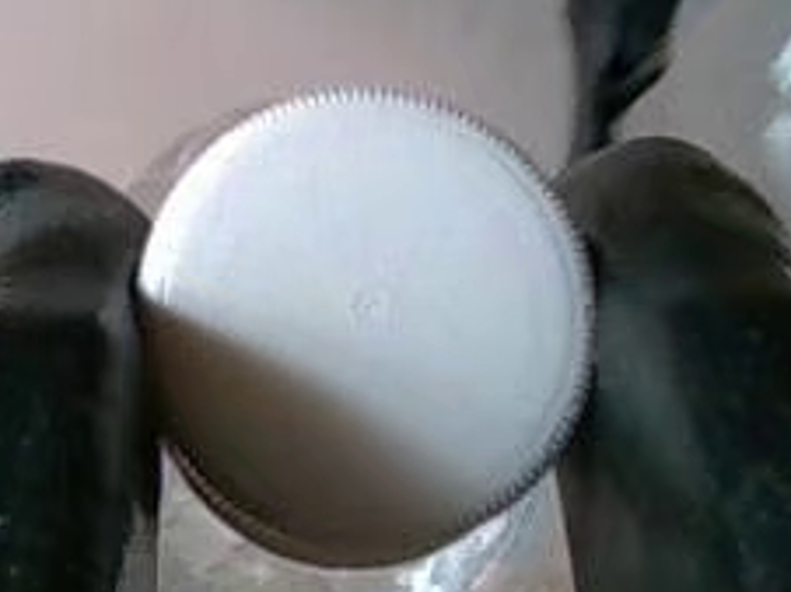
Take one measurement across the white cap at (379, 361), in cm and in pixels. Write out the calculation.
Real span ≈ 2.7 cm
Opposite edges: (314, 96), (427, 551)
Span in the image = √((427 − 314)² + (551 − 96)²) = 469 px
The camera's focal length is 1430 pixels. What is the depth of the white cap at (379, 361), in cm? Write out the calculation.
Depth = focal length × real span / span in the image = 1430 × 2.7 / 469 = 8.2 cm
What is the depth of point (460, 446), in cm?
8.1
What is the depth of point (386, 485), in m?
0.081
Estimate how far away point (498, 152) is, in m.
0.086
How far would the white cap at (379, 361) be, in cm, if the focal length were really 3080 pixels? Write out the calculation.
Depth = focal length × real span / span in the image = 3080 × 2.7 / 469 = 17.7 cm
